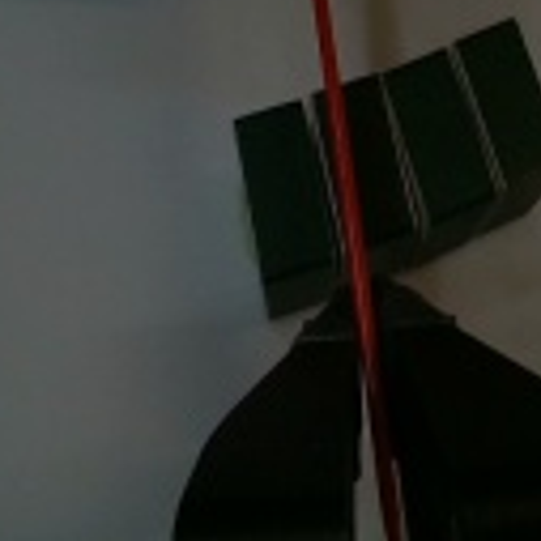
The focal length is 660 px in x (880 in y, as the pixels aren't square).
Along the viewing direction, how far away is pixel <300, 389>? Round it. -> 0.10 m
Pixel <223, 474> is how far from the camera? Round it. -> 0.08 m
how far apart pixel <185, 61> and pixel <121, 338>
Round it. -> 0.07 m
